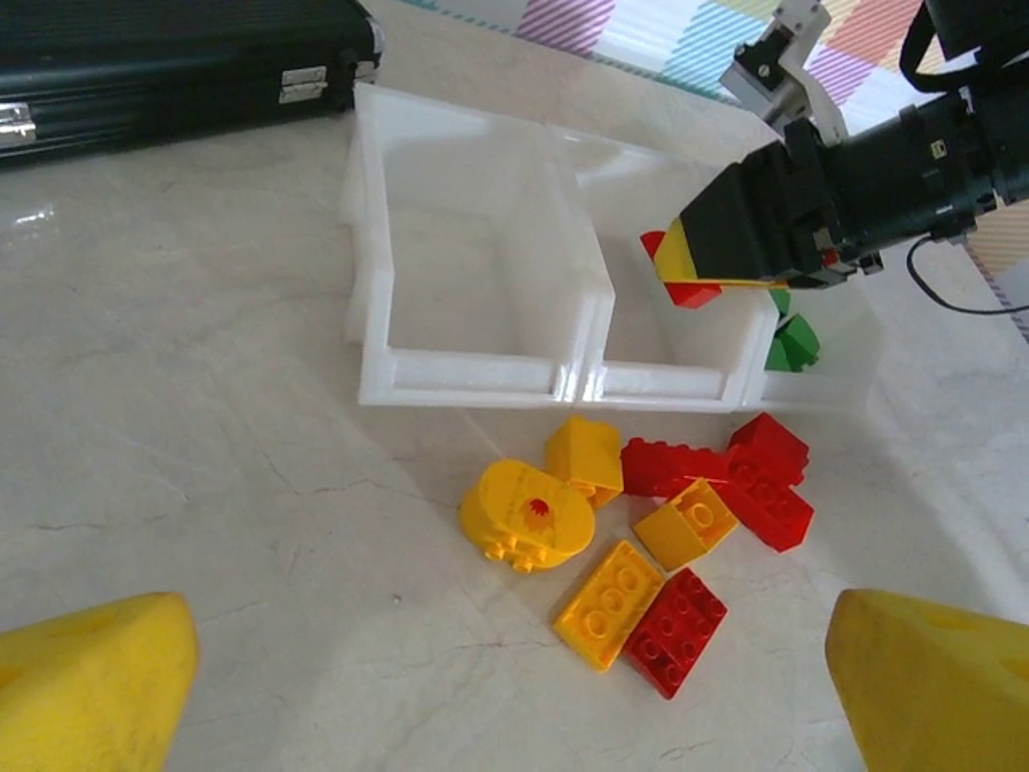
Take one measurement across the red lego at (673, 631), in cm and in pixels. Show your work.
Physical size: about 3.4 cm
Edge pixels: (646, 613), (702, 651)
Size in pixels = sqrt((702 - 646)^2 + (651 - 613)^2) = 68 px
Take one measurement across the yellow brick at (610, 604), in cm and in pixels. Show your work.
Physical size: about 3.5 cm
Edge pixels: (584, 584), (636, 624)
Size in pixels = sqrt((636 - 584)^2 + (624 - 584)^2) = 66 px
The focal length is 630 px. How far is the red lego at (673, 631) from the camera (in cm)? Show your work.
Distance from the camera = focal length * physical size / size in pixels = 630 * 3.4 / 68 = 31.5 cm
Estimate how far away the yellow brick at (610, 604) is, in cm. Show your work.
Distance from the camera = focal length * physical size / size in pixels = 630 * 3.5 / 66 = 33.4 cm
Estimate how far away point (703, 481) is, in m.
0.347
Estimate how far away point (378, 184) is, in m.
0.321
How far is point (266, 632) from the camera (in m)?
0.266
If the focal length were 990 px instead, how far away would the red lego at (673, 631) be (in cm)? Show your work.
Distance from the camera = focal length * physical size / size in pixels = 990 * 3.4 / 68 = 49.5 cm
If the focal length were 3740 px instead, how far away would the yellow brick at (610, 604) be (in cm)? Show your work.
Distance from the camera = focal length * physical size / size in pixels = 3740 * 3.5 / 66 = 198.3 cm
